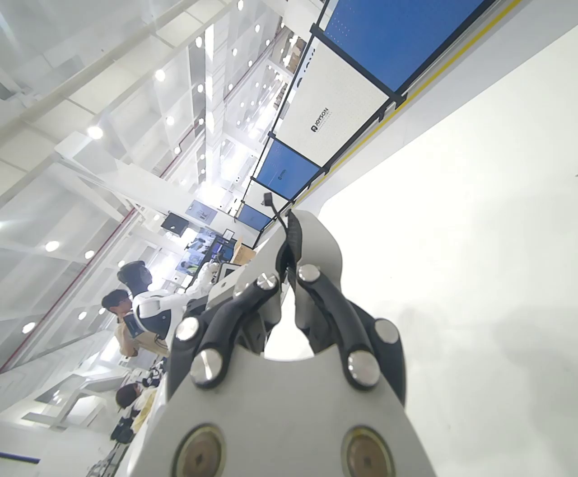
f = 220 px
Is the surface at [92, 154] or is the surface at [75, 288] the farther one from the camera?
surface at [75, 288]

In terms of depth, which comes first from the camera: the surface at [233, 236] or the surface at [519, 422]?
surface at [519, 422]

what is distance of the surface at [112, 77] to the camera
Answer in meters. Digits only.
3.45

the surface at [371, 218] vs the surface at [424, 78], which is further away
surface at [424, 78]

